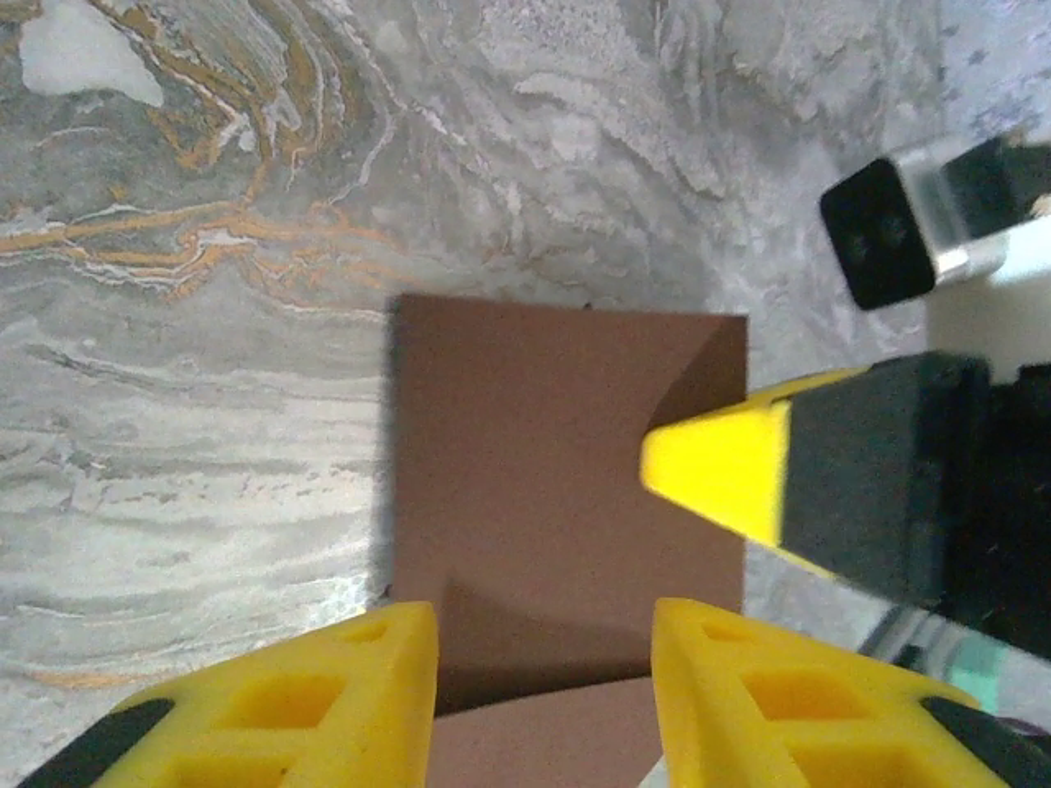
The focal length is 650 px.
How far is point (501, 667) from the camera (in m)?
0.156
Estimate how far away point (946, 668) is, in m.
0.513
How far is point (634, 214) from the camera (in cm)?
23.0
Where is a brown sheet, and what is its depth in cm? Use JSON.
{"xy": [537, 545], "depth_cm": 16.3}
